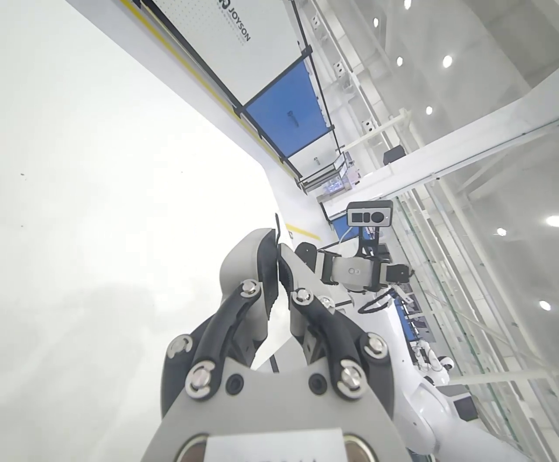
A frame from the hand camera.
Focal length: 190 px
I'd like the distance from the camera to pixel (419, 157). Report lengths in metres. Format: JSON -> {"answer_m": 2.61}
What is the distance between the camera and pixel (348, 146)? Report lengths in metres. Format: JSON -> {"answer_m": 3.72}
How far away from the viewer does pixel (253, 112) sit? Report lengths in metres. Format: JSON -> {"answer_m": 2.14}
In this image, is pixel (445, 78) over 2 m away from the camera? Format: JSON -> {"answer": true}
